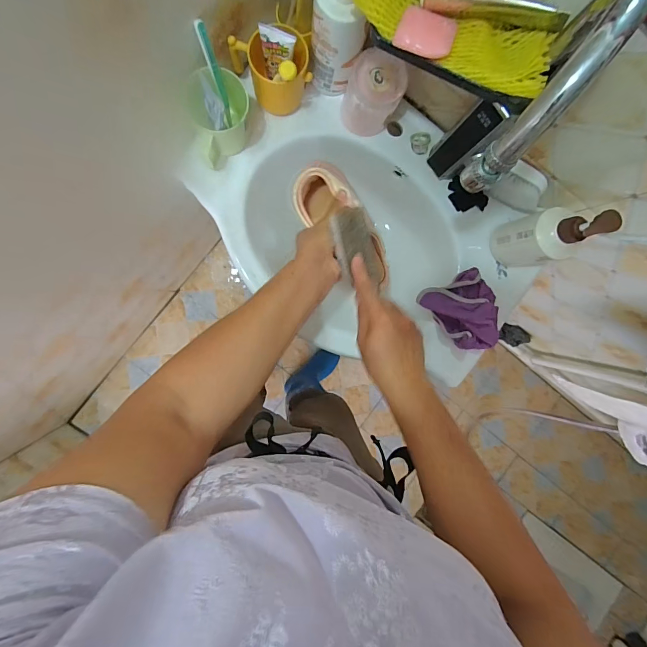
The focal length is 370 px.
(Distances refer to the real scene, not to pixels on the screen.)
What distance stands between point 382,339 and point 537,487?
155.3 centimetres

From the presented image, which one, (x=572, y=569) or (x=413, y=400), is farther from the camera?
(x=572, y=569)

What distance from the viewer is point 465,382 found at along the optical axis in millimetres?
1599

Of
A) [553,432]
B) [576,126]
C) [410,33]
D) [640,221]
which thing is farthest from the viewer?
[553,432]

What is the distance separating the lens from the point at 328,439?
48.7 centimetres

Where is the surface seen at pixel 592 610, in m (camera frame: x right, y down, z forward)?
(1.108, 1.167, 1.662)

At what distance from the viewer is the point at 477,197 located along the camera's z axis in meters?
0.61

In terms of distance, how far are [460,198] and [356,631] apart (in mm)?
588

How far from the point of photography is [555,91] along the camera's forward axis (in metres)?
0.23

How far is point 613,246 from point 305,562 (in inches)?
26.87

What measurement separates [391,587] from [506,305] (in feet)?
1.83

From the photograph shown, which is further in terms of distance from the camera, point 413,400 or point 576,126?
point 576,126

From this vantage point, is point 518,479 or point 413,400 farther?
point 518,479

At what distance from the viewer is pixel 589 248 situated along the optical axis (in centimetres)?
65.0

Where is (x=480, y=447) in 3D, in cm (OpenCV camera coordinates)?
(63.8, 49.1, 157.6)

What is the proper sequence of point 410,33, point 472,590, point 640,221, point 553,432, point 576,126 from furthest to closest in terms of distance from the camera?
point 553,432, point 640,221, point 576,126, point 410,33, point 472,590

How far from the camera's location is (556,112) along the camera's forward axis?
0.24 metres

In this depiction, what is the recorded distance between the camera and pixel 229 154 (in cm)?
55.5

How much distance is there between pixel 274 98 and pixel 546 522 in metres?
1.87

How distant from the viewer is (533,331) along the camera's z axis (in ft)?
3.90

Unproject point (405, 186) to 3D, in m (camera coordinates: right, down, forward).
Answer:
(0.144, -0.243, 0.634)

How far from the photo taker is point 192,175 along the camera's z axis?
0.54m

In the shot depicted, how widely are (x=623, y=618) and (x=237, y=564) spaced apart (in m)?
2.25
